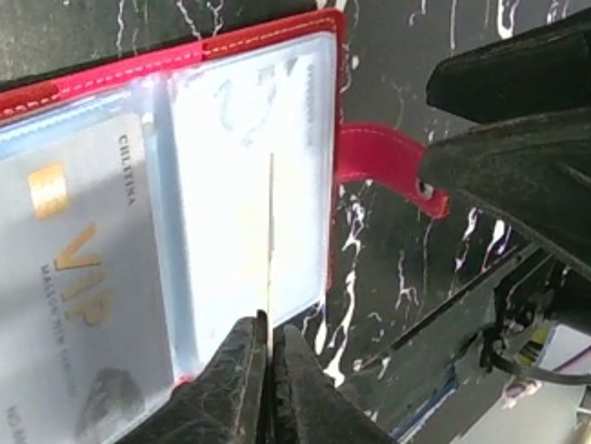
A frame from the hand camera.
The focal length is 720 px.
The range offset of the spot at pixel 551,10 beyond the spot at pixel 153,64 is 19.0 cm.
From where the picture was taken, the spot at pixel 210,424 is about 8.9 cm away.
Along the camera's viewing axis, the spot at pixel 82,295 is 16.8 cm out.
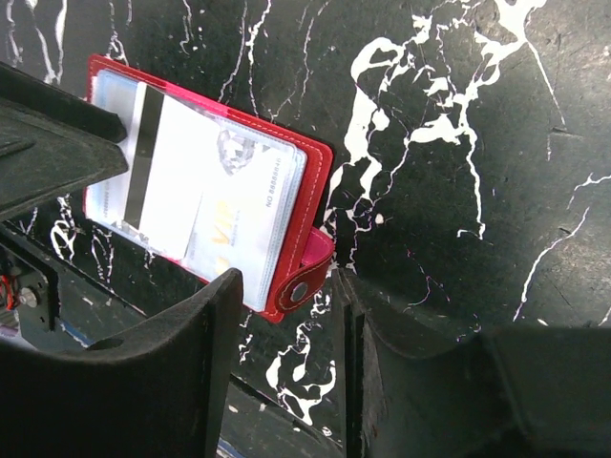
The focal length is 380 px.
The range offset of the spot at pixel 200,122 beyond the spot at pixel 544,423 is 15.5 cm.
From where the picture was taken, the spot at pixel 33,180 is about 15.1 cm away.
Along the camera's viewing axis, the spot at pixel 352,400 is 10.2 cm out.
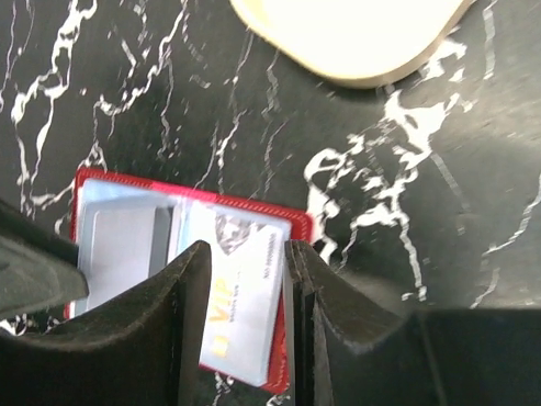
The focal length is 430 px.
From where the picture was taken, the spot at pixel 434,285 is about 21.4 cm away.
Along the camera's viewing axis, the spot at pixel 245,43 is 23.4 cm out.
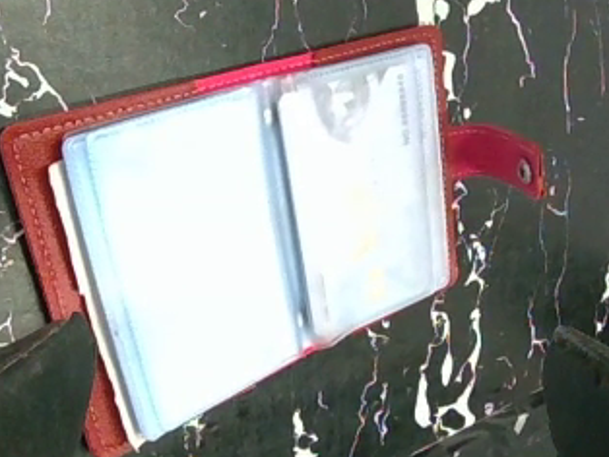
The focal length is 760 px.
From where the picture was taken, the spot at pixel 185,175 is about 22.0 cm away.
Along the camera's viewing axis, the spot at pixel 503,334 is 34.9 cm out.
